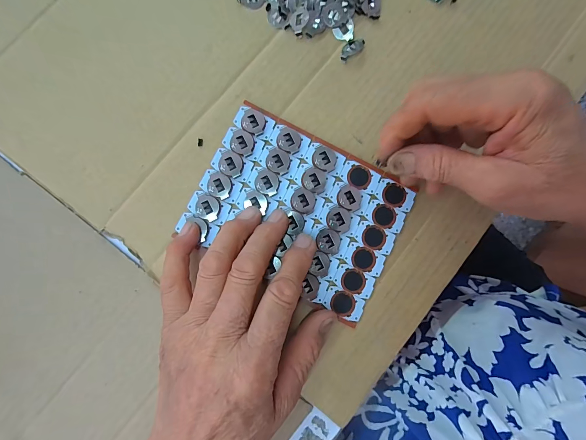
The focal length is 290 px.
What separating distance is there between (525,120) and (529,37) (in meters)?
0.171

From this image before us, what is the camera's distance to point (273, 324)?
6.46 inches

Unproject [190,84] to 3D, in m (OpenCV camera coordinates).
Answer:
(-0.079, -0.105, 0.225)

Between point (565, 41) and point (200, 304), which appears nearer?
point (200, 304)

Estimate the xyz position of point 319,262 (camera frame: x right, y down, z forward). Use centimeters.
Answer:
(1.9, 3.1, 21.3)

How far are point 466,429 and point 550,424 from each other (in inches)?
1.72

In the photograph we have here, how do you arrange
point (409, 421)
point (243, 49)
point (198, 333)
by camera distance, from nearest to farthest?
1. point (198, 333)
2. point (409, 421)
3. point (243, 49)

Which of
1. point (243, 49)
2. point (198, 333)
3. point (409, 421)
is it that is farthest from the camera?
point (243, 49)

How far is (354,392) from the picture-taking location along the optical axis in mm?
214

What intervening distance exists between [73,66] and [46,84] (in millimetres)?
24

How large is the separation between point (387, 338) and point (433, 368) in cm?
5.4

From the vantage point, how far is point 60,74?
222mm

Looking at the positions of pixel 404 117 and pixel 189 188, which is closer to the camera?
pixel 404 117

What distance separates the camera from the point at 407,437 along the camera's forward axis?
0.671 feet

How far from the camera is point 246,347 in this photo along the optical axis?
0.157 m

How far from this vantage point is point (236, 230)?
19.0cm

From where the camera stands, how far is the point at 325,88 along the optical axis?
0.753 ft

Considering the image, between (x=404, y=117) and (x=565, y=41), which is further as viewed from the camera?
(x=565, y=41)

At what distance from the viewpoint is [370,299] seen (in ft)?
0.711

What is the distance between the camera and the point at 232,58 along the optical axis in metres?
0.229

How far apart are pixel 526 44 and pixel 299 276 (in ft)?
0.891

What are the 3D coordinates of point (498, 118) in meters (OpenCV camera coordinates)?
(0.103, -0.051, 0.146)

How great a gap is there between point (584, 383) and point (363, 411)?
14.5cm
